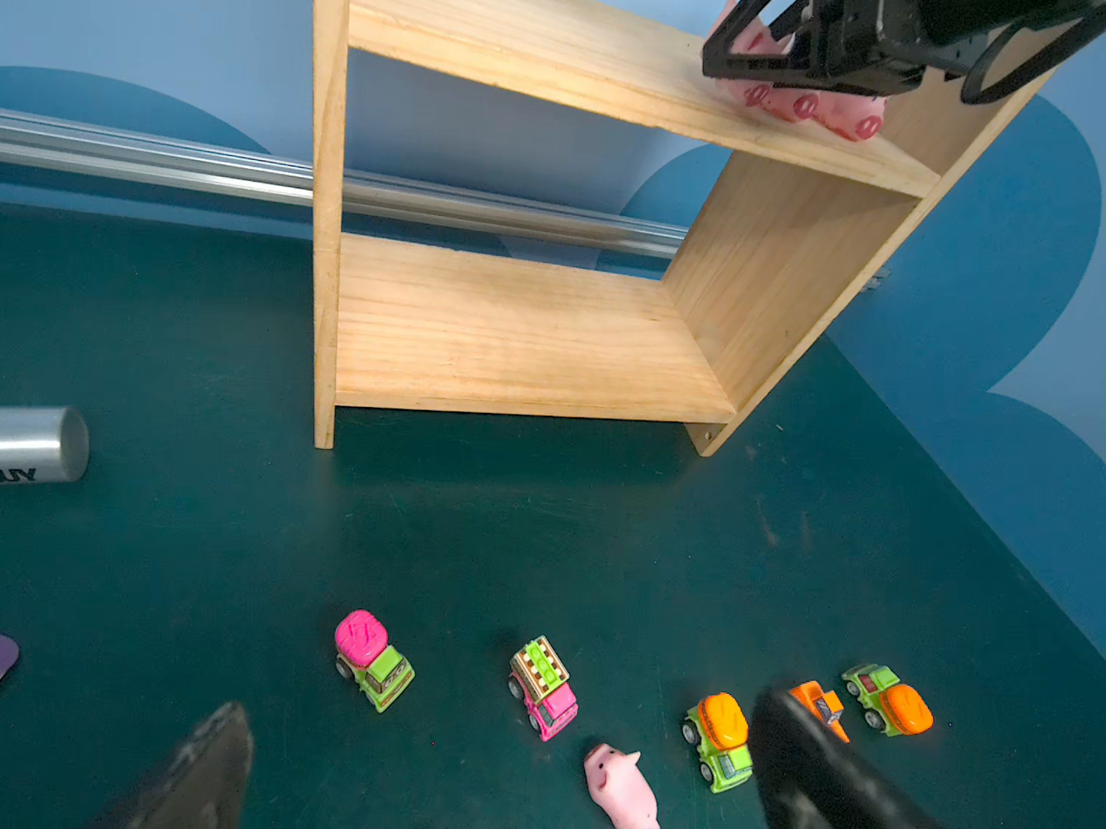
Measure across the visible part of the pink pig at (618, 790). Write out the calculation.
Real size ≈ 3.3 cm
Endpoints: (593, 799), (645, 781)
Size in pixels = √((645 - 593)² + (799 - 781)²) = 55 px
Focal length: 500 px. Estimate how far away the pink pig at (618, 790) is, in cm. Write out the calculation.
Depth = focal length · real size / size in pixels = 500 · 3.3 / 55 = 30.0 cm
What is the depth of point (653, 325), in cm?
52.6
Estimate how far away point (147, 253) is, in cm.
47.6
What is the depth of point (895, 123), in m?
0.35
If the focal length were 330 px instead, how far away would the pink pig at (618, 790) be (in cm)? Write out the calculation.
Depth = focal length · real size / size in pixels = 330 · 3.3 / 55 = 19.8 cm
